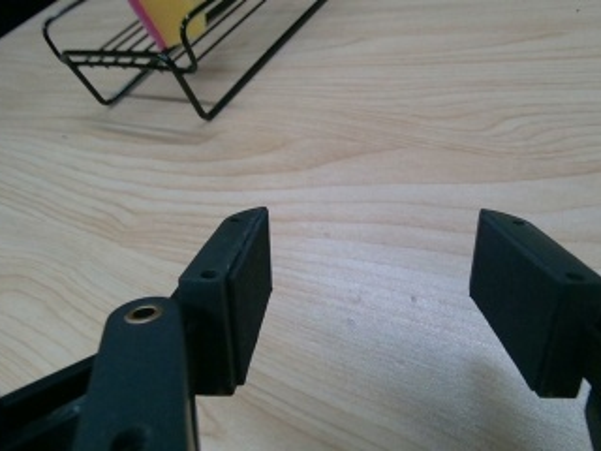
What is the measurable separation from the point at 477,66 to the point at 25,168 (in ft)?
0.979

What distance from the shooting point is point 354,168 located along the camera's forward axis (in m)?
0.186

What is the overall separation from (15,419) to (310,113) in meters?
0.190

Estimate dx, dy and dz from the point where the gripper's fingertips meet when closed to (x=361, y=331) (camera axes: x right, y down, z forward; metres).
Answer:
(0.001, 0.029, 0.025)

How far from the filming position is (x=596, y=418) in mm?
63

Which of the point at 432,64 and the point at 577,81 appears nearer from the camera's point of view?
the point at 577,81

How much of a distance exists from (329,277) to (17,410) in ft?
0.341

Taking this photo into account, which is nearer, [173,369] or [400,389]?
[173,369]

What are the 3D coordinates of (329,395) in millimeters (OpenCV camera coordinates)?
(9, 53, 126)

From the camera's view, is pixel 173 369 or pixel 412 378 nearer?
pixel 173 369

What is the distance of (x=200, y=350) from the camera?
7.5 cm

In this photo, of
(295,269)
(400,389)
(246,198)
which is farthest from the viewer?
(246,198)

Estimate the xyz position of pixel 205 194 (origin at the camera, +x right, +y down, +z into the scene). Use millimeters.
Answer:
(-47, -16, 211)

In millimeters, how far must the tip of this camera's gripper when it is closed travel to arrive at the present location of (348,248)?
48

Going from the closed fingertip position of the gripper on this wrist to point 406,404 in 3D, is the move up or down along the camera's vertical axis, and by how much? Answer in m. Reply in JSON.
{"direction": "down", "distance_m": 0.046}

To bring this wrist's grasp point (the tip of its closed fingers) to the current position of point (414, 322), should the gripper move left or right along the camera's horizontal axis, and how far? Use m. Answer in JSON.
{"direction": "right", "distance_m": 0.018}

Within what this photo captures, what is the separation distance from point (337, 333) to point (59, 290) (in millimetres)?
141

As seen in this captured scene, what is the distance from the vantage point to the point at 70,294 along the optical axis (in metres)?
0.198

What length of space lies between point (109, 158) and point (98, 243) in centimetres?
7.3

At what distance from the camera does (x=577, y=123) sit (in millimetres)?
158

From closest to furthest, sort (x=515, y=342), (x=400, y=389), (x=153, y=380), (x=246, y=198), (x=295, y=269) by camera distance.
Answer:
(x=153, y=380), (x=515, y=342), (x=400, y=389), (x=295, y=269), (x=246, y=198)

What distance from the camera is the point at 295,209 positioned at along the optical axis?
0.182 m

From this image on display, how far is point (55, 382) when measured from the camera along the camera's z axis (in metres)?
0.067

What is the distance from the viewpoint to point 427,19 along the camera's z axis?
250 millimetres

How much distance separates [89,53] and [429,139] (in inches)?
8.49

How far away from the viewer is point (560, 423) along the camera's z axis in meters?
0.100

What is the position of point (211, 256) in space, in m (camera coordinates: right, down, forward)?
(-0.017, 0.006, 0.080)
